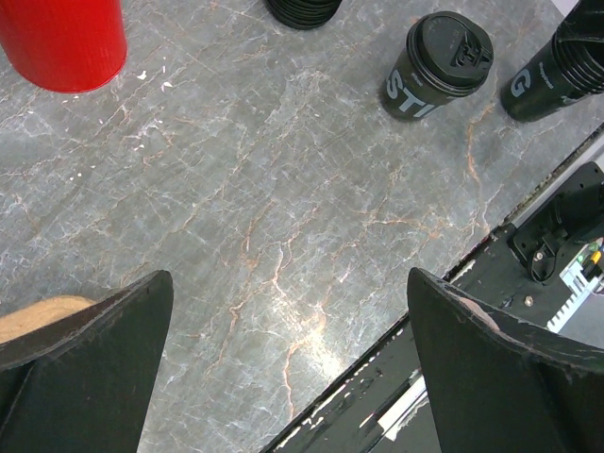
Q: distance from the spot at (460, 283) to the spot at (597, 238)? [centimetres] Leave out the unit.
A: 18.1
Q: How far off is the spot at (57, 170) from the spot at (398, 268)? [centimetres] Leave out the unit.
A: 34.2
Q: Distance of the spot at (575, 424) relative to the spot at (213, 90)? [centimetres] Leave out the unit.
A: 41.8
Q: Is the camera closer to the spot at (460, 283) than to the spot at (575, 424)? Reply YES or NO.
A: NO
Q: So is the spot at (398, 268) further from the camera than 21 centimetres, would you say? Reply YES or NO.
A: YES
Q: is the spot at (597, 238) behind the spot at (57, 170) depth-wise
Reply YES or NO.
A: YES
Q: What's the camera depth reading for the spot at (201, 346)? [centimetres] Leave out the unit.
A: 35.5
